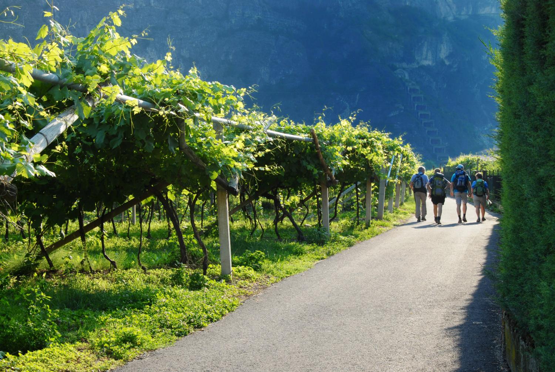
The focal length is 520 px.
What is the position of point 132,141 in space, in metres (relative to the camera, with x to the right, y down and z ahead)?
(-1.83, -0.56, 6.51)

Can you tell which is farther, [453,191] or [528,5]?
[453,191]

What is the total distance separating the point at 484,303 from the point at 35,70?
18.8 ft

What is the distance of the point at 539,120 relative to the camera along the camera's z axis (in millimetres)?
3625

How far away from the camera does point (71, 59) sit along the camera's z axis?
495 cm

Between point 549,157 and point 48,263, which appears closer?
point 549,157

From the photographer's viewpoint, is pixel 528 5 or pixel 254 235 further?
pixel 254 235

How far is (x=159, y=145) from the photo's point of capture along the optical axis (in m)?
6.99

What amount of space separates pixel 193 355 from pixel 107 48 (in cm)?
316

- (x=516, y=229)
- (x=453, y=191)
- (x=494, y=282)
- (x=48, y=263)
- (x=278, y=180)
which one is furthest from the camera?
(x=453, y=191)

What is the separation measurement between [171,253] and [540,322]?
6.84 m

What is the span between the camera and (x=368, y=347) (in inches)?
197

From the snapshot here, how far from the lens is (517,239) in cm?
432

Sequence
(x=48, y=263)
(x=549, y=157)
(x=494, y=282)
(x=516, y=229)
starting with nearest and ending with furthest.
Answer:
1. (x=549, y=157)
2. (x=516, y=229)
3. (x=494, y=282)
4. (x=48, y=263)

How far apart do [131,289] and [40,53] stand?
3954 millimetres

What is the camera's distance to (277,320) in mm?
6020

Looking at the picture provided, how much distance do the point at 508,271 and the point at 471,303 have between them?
2.19 metres

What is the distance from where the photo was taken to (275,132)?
10102mm

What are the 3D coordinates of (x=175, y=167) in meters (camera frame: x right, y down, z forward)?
(-1.45, -0.27, 7.39)

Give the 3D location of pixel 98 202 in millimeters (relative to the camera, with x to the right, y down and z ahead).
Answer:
(-2916, 269, 8445)

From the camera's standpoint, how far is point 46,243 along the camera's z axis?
34.9 ft

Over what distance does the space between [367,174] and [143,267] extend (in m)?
9.21

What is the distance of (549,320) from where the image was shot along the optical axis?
10.9 feet
